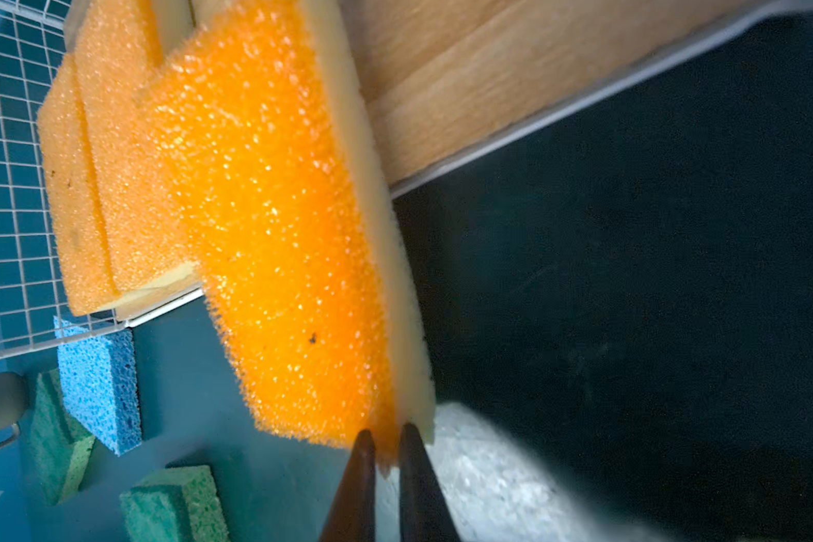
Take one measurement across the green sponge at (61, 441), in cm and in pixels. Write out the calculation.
Physical span ≈ 11.6 cm
Endpoints: (40, 374), (77, 491)
Span in the image = sqrt((77 - 40)^2 + (491 - 374)^2) = 123 px
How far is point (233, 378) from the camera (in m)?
0.166
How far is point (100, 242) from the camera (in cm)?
16.2
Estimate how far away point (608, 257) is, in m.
0.078
